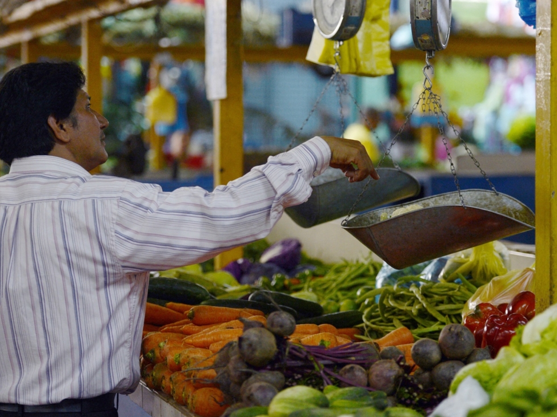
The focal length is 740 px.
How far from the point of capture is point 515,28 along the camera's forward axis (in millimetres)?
7847

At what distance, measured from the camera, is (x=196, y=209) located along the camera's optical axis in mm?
1941

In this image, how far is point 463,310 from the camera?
2.97 m

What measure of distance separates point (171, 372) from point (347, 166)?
0.92 m

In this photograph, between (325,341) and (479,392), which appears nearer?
(479,392)

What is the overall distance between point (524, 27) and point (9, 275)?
7378mm

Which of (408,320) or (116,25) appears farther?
(116,25)

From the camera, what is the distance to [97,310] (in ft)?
6.77

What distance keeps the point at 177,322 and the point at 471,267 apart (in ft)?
4.51

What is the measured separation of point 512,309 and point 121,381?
1.35m

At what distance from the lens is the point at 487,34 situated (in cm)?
773

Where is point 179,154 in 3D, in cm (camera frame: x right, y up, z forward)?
(-165, 91, 1249)

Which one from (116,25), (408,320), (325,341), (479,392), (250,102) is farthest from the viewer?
(250,102)

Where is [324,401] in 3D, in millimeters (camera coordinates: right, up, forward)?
(111, -467, 1786)

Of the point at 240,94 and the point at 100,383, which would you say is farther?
the point at 240,94

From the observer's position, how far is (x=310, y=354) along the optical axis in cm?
198

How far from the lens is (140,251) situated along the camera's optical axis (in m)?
1.97

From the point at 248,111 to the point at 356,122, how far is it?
8.67ft

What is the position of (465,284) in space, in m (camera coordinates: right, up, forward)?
(0.85, -0.34, 3.33)

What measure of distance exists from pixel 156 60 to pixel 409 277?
7543 millimetres

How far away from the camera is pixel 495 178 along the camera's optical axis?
24.7 ft

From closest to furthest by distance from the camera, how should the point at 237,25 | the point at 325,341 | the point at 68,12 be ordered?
1. the point at 325,341
2. the point at 237,25
3. the point at 68,12

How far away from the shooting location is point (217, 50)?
4.69 m
